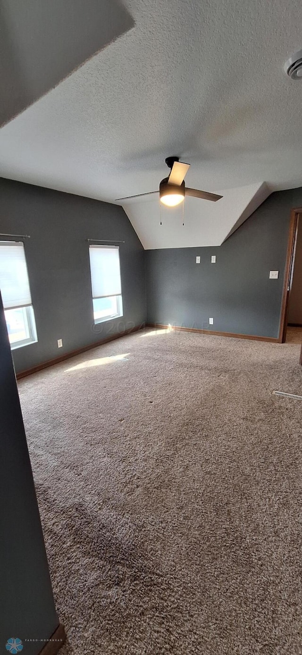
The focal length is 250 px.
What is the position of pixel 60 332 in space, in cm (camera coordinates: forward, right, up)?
(369, -132, -8)

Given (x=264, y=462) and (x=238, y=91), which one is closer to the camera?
(x=238, y=91)

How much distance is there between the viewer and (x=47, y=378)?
3195 mm

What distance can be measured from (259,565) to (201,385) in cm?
173

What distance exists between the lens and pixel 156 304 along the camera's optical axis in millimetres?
5316

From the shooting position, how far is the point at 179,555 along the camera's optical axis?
1.22 m

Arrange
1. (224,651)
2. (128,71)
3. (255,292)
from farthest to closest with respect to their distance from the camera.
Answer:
(255,292), (128,71), (224,651)

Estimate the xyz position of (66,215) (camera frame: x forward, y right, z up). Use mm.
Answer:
(3541, -1183, 1565)

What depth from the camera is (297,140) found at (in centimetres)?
213

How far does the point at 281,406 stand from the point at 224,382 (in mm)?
639

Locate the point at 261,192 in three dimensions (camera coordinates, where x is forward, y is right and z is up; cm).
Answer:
(352, 153, 187)

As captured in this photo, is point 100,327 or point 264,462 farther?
point 100,327

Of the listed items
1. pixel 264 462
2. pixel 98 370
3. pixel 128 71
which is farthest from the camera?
pixel 98 370

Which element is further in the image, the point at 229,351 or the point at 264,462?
the point at 229,351

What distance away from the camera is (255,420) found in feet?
7.25

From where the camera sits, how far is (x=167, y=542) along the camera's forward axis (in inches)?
50.4

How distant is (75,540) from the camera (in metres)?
1.31

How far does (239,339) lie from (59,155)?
3704 millimetres

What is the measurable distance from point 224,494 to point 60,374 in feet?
7.98

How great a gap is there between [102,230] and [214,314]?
96.4 inches

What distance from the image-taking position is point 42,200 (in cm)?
323

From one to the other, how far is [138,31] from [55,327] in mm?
3105

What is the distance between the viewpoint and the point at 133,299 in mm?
5090
